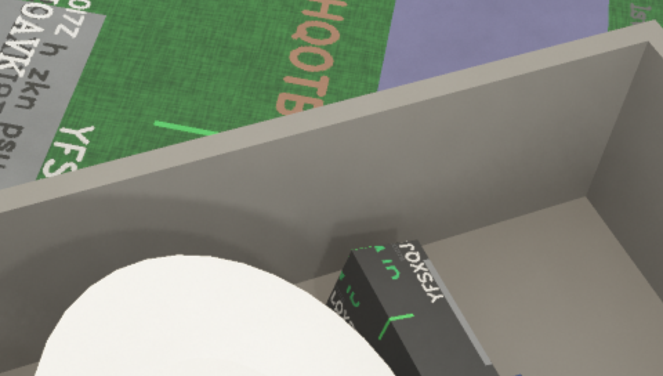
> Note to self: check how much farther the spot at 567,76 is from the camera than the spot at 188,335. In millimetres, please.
105 millimetres
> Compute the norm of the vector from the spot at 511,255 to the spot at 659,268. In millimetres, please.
75 millimetres
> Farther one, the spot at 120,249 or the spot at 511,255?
The spot at 511,255
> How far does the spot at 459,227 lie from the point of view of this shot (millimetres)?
651 millimetres
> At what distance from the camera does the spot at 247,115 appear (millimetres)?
703 millimetres
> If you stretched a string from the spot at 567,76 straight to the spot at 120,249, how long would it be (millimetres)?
226 millimetres
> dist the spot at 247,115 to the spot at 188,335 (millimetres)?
242 millimetres
